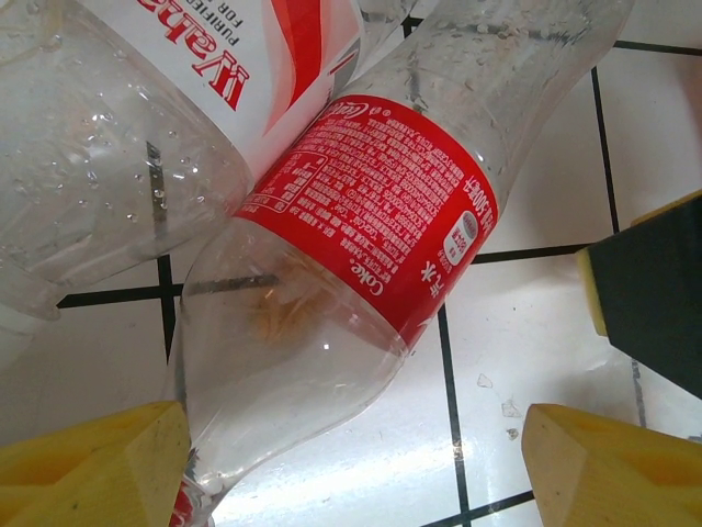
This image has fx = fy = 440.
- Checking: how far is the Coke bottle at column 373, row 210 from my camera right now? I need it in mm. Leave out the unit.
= 98
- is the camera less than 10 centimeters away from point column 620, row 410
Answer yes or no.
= No
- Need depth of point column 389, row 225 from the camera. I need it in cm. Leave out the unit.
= 9.9
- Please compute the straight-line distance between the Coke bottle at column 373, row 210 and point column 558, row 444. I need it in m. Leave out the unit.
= 0.059
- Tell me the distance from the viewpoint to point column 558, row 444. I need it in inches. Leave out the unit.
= 3.1
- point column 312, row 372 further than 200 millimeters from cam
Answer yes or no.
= No
